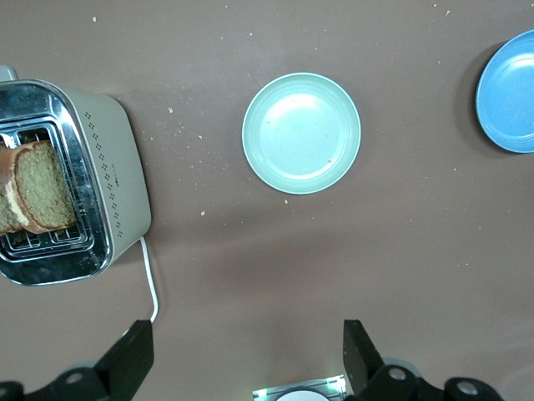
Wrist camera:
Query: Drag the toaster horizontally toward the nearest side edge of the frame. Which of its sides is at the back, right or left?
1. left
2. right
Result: 2. right
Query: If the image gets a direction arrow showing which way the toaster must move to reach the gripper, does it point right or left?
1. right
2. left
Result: 1. right
